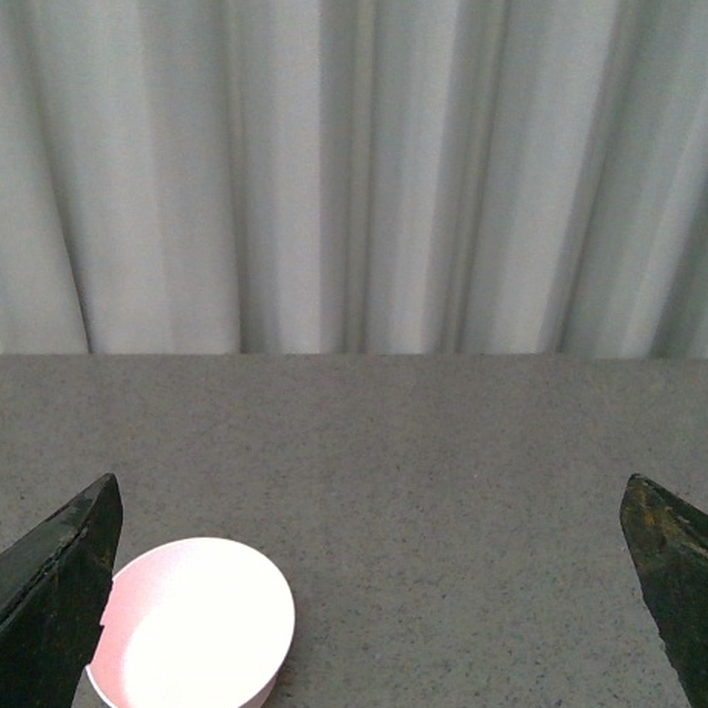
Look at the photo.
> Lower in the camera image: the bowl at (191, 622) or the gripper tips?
the bowl at (191, 622)
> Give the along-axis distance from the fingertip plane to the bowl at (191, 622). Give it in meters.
0.184
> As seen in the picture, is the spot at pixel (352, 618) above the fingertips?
no
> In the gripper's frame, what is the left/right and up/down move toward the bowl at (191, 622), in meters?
0.087 to the left, then 0.288 down
